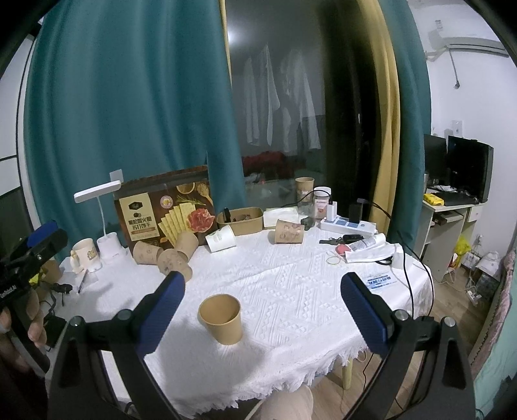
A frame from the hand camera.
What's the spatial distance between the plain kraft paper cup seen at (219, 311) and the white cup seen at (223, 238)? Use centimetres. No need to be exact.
approx. 29 centimetres
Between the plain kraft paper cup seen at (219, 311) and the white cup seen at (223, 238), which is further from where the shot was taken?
the white cup
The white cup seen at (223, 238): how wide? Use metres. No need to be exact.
approx. 0.09 metres
